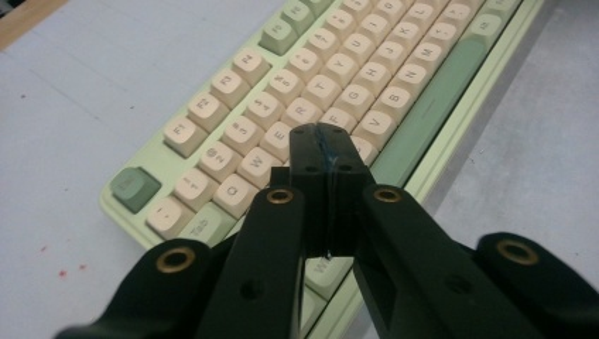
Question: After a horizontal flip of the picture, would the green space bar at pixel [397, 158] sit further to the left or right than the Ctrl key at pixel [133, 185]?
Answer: Left

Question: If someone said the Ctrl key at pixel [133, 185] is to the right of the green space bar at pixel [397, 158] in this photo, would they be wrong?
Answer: Yes

